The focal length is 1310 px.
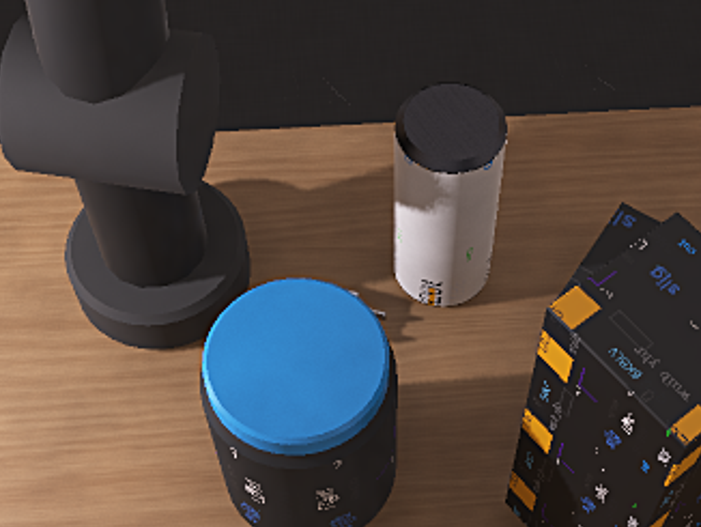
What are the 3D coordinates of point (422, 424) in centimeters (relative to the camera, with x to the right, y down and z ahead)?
(3.8, 8.4, 67.8)

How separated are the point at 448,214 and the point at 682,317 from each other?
6.96 inches

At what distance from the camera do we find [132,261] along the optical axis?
2.175 feet

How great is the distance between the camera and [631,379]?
465 millimetres

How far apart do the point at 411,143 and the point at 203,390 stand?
149mm

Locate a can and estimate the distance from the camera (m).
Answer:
[446,192], 0.616 m

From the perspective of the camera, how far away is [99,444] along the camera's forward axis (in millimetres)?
678

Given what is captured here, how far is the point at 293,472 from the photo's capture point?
558 millimetres

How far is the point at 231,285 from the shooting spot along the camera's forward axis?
68.9 centimetres

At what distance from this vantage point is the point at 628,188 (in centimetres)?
75.2

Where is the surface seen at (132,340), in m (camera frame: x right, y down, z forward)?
(-0.115, 0.041, 0.696)

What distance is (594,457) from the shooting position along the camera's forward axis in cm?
52.4

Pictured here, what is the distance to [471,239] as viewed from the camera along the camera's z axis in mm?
657

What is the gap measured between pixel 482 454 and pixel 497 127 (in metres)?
0.17

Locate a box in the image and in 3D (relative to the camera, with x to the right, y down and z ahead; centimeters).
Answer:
(646, 405), at (10.6, 5.1, 46.0)

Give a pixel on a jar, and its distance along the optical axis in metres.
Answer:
[302,409], 0.548 metres
